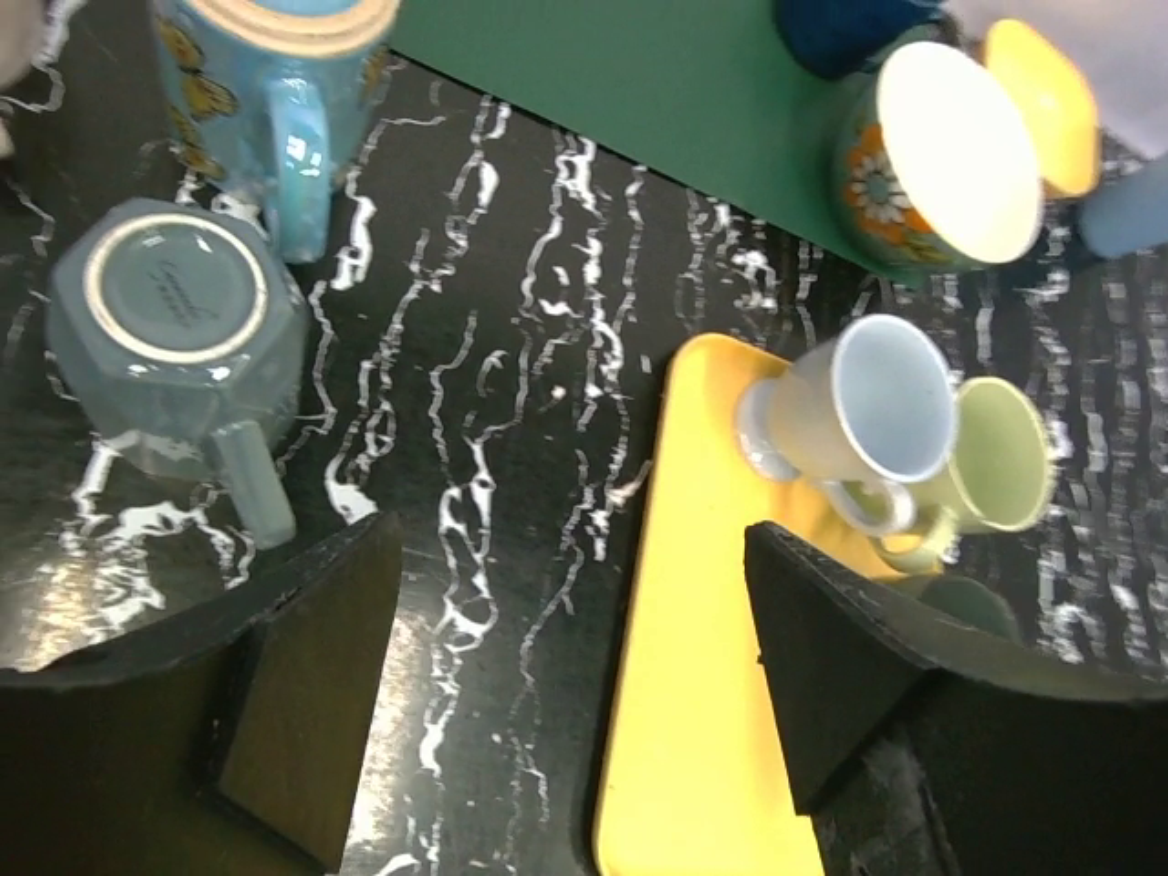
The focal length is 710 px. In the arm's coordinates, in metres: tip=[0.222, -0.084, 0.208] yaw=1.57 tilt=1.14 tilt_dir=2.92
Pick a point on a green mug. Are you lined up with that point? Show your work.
Green mug: at (995, 484)
Going straight down, the gripper lands at: (391, 573)
Gap right in the picture ≈ 0.341 m
Gap up in the picture ≈ 0.061 m
Picture right, in the arm's axes = (cos(yaw), sin(yaw)) = (cos(1.57), sin(1.57)) = (0.001, 1.000)
Picture up, in the arm's axes = (-sin(yaw), cos(yaw)) = (-1.000, 0.001)
Move = gap right * picture right + gap up * picture up = 0.341 * (0.001, 1.000) + 0.061 * (-1.000, 0.001) = (-0.061, 0.341) m
Goal = tip + move = (0.222, -0.084) + (-0.061, 0.341) = (0.161, 0.257) m
Distance to move = sqrt((-0.061)^2 + 0.341^2) = 0.346 m
Lined up (within 0.02 m)? 0.346 >= 0.02, so no
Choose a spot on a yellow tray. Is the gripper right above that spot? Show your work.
Yellow tray: at (696, 794)
Going straight down, the gripper lands at: (391, 573)
Gap right in the picture ≈ 0.164 m
Gap up in the picture ≈ -0.109 m
Picture right, in the arm's axes = (cos(yaw), sin(yaw)) = (cos(1.57), sin(1.57)) = (0.001, 1.000)
Picture up, in the arm's axes = (-sin(yaw), cos(yaw)) = (-1.000, 0.001)
Move = gap right * picture right + gap up * picture up = 0.164 * (0.001, 1.000) + (-0.109) * (-1.000, 0.001) = (0.109, 0.164) m
Goal = tip + move = (0.222, -0.084) + (0.109, 0.164) = (0.331, 0.080) m
Distance to move = sqrt(0.109^2 + 0.164^2) = 0.197 m
Lined up (within 0.02 m)? 0.197 >= 0.02, so no
